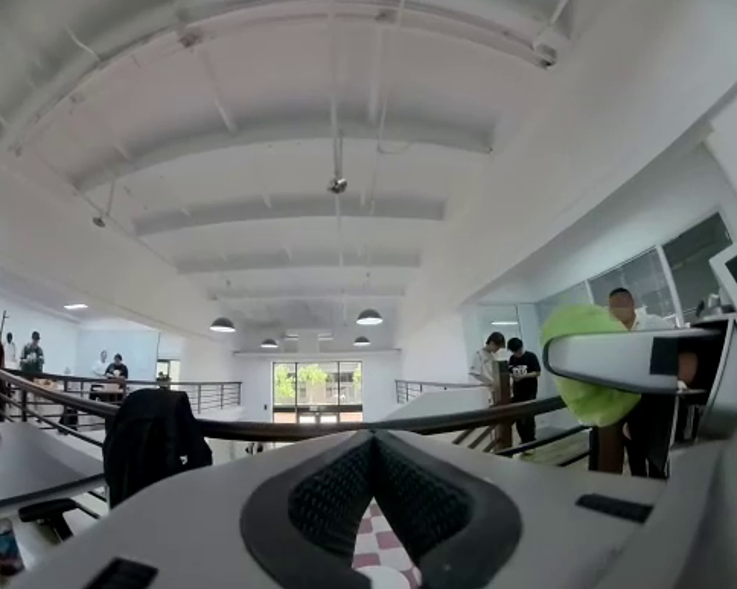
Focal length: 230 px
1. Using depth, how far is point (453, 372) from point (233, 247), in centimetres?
468.5 cm
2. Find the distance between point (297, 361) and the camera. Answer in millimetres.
6743 mm
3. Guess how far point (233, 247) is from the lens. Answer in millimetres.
4086 mm
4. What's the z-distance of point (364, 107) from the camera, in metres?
2.010 m
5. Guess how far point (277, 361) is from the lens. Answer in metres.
6.754 m
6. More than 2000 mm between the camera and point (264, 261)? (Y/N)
Y
